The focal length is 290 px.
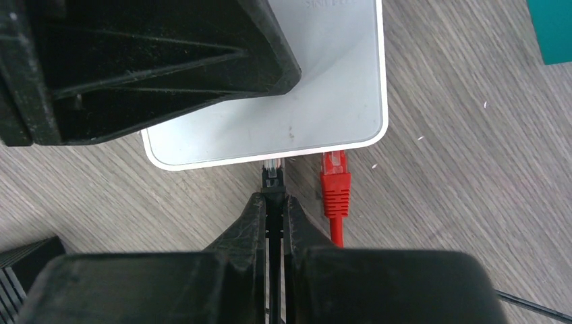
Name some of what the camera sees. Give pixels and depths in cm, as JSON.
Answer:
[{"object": "red plug", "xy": [335, 182], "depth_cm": 13.2}]

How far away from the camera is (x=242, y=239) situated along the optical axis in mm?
86

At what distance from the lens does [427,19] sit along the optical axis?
13.6 centimetres

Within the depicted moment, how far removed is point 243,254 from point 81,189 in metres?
0.118

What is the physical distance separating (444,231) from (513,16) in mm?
111

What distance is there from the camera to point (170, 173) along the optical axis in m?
0.147

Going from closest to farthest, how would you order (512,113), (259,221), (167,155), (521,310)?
(259,221)
(167,155)
(512,113)
(521,310)

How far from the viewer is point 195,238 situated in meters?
0.155

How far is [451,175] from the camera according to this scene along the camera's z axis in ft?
0.503

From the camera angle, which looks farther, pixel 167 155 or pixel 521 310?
pixel 521 310

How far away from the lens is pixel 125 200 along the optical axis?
149 millimetres

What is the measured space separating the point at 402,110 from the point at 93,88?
131 mm

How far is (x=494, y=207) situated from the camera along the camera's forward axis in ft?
0.519

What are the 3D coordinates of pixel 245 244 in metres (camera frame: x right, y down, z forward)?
(-0.010, 0.022, 0.082)

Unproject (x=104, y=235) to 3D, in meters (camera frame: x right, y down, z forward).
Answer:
(-0.094, 0.037, 0.153)

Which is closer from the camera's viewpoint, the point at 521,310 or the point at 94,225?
the point at 94,225

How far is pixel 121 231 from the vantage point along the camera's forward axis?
0.153 m

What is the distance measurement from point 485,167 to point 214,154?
5.48 inches
